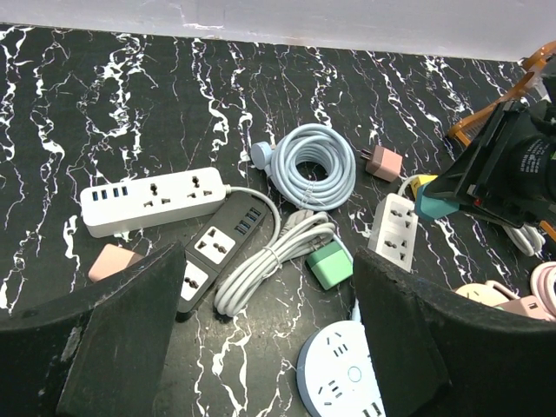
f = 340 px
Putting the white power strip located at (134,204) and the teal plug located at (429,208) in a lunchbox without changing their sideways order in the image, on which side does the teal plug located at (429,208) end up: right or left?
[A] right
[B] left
[A] right
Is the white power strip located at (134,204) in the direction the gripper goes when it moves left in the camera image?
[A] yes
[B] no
[A] yes
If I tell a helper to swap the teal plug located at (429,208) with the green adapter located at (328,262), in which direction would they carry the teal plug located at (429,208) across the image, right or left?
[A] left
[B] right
[A] left
